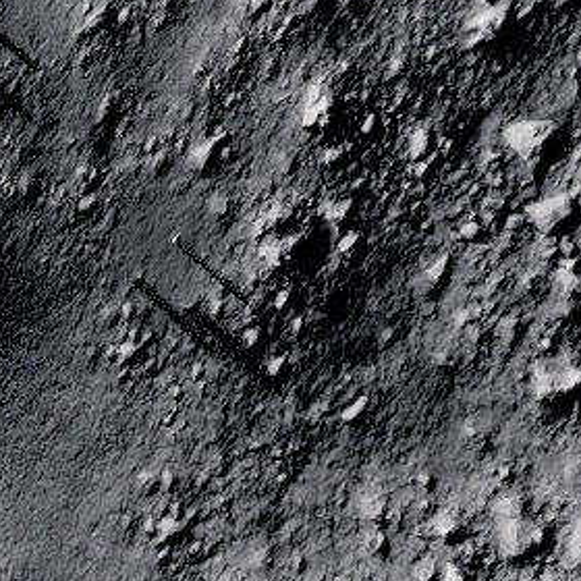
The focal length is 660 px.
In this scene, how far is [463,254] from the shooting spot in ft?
3.45

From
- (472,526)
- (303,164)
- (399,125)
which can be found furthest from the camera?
(303,164)

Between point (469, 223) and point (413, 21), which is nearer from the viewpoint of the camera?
point (469, 223)

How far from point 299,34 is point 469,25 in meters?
0.36

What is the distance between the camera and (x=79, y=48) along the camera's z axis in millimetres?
1739

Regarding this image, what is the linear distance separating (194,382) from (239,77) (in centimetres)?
64

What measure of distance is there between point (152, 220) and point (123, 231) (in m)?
0.09

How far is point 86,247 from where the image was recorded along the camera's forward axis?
1577 mm

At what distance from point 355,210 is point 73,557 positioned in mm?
919

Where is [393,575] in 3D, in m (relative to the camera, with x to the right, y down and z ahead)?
(0.16, 0.44, 1.02)

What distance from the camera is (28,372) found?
1604mm

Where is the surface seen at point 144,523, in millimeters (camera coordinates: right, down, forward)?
(-278, 454, 1322)

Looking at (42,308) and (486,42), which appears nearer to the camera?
(486,42)

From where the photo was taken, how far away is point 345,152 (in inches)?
48.0

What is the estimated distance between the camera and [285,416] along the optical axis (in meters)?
1.19

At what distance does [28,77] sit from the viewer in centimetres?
184

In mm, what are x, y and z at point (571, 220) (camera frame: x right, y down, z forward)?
(425, -105, 964)

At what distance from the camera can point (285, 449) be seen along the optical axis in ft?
3.85

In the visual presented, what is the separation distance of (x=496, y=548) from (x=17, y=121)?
5.17 feet

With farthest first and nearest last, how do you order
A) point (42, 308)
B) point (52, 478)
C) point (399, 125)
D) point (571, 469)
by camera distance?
1. point (42, 308)
2. point (52, 478)
3. point (399, 125)
4. point (571, 469)

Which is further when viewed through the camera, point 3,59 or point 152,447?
point 3,59

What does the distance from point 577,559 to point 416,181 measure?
0.63 metres

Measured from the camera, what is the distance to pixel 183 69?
4.95 ft
